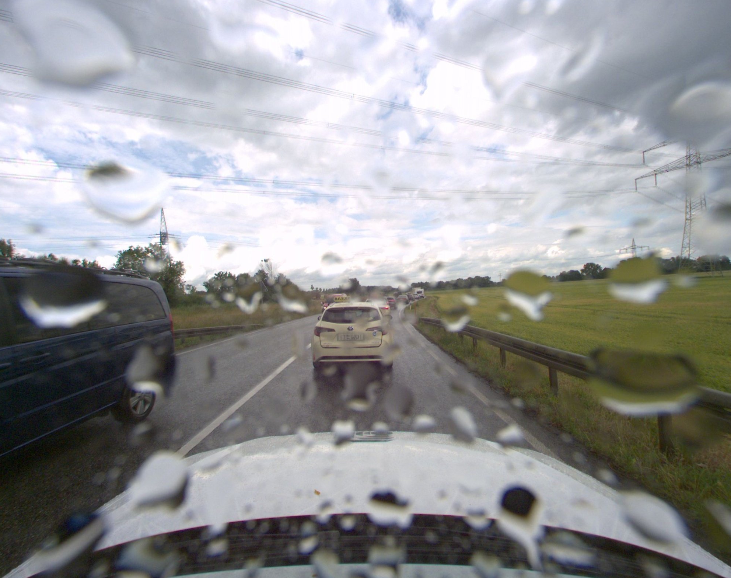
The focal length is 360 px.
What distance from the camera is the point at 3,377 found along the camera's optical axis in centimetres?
281

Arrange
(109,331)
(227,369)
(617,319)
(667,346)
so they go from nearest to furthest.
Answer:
(109,331) < (227,369) < (667,346) < (617,319)

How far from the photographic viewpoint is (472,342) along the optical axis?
9337mm

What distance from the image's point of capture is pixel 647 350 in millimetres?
12731

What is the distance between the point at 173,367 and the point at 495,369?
5565 mm

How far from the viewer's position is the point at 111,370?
3955mm

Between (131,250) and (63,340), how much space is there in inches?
2837

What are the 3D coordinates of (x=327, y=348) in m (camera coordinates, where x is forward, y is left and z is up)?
(6.88, 0.75, -1.14)

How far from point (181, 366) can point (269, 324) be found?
51.7 ft

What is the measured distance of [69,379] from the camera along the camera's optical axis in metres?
3.41

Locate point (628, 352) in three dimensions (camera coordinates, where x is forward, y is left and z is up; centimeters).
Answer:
(1205, -874, -210)

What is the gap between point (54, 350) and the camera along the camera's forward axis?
329 centimetres

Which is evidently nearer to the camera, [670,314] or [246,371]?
[246,371]

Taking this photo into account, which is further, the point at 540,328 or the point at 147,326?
the point at 540,328

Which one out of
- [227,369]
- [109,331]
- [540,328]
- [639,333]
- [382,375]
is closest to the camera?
[109,331]

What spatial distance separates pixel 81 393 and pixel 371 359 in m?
4.52

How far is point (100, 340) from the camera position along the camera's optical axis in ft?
12.7

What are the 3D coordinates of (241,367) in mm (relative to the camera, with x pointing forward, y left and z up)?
(7980, 2816, -1749)

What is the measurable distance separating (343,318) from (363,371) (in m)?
1.36

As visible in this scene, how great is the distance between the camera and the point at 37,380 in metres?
3.13

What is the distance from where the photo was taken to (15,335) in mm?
2977

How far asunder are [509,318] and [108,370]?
2737cm

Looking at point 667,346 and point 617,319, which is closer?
point 667,346
